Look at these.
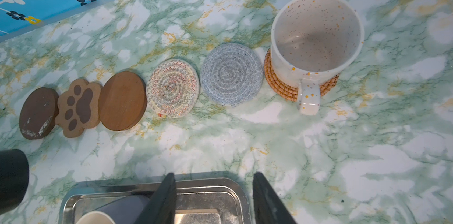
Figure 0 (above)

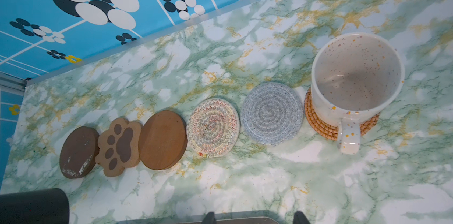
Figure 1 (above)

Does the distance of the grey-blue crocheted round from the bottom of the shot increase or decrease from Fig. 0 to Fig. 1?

Decrease

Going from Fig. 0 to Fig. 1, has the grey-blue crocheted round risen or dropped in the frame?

Dropped

